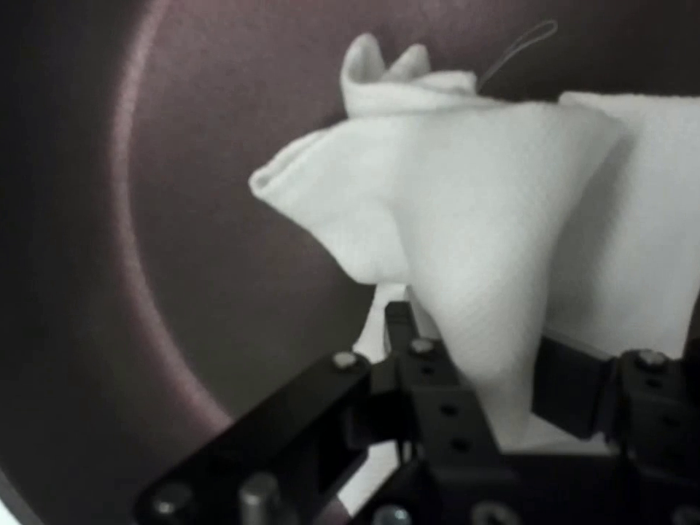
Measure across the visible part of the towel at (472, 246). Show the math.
Real size ≈ 11.6 cm
Edges: (286, 216), (699, 284)
Size in the image = √((699 - 286)² + (284 - 216)²) = 419 px
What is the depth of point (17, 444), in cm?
15.8
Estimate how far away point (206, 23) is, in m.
0.164
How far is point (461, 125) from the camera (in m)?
0.127
